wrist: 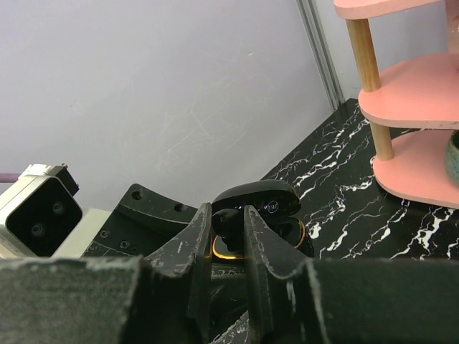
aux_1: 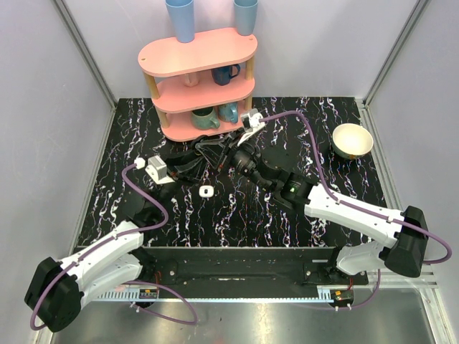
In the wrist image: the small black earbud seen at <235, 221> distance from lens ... 14.5cm
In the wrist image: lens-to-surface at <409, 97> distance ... 42.4cm
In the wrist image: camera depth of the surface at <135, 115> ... 59.6cm
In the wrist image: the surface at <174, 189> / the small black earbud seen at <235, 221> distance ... 57.2cm
